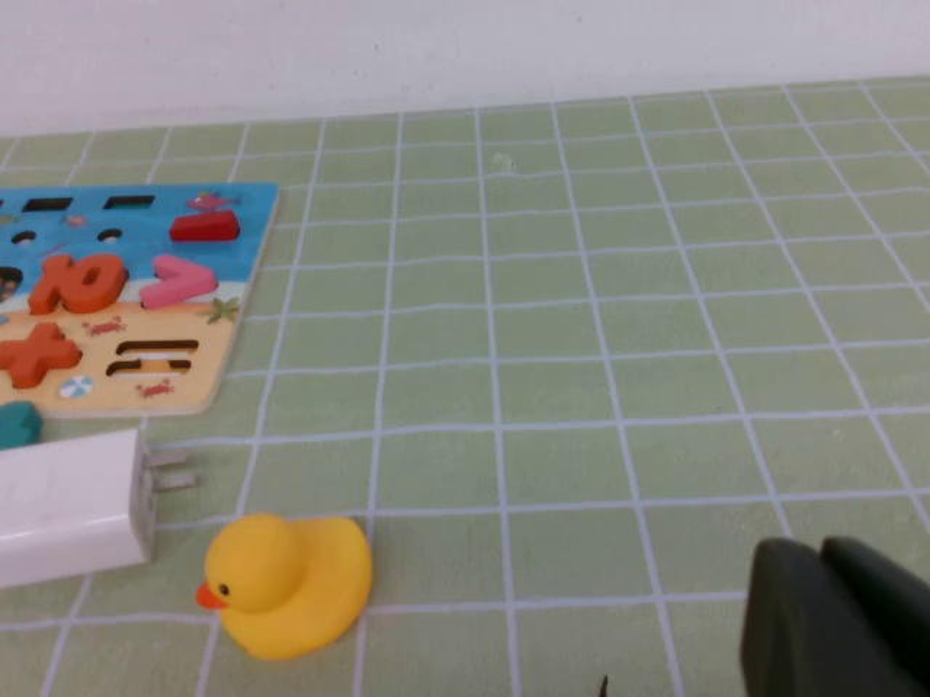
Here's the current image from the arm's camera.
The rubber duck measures 4.6 cm across.
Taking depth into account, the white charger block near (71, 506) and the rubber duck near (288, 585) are 7.5 cm apart.
